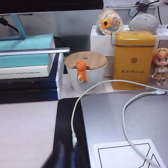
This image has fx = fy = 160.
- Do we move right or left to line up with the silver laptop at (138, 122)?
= right
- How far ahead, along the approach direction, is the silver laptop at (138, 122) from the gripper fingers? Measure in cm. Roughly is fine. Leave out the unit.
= 15
